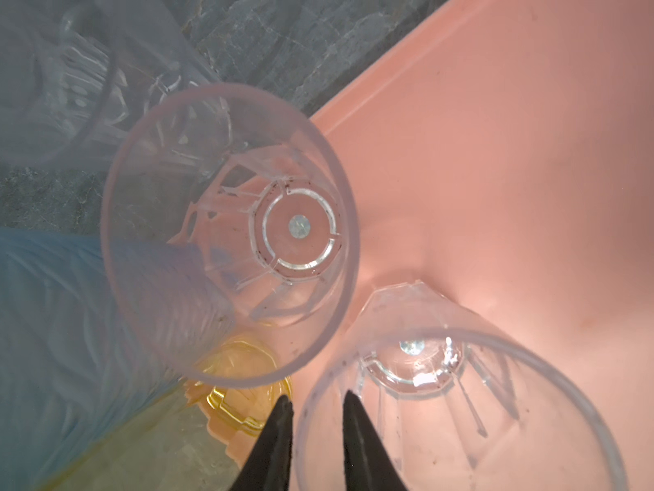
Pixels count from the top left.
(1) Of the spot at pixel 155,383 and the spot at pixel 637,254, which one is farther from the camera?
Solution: spot at pixel 637,254
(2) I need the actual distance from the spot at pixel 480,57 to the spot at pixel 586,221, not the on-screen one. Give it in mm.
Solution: 93
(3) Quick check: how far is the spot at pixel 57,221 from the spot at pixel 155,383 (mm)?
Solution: 194
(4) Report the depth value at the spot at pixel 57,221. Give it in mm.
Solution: 207
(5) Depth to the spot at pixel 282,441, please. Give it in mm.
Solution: 71
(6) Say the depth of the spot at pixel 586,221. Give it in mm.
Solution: 142
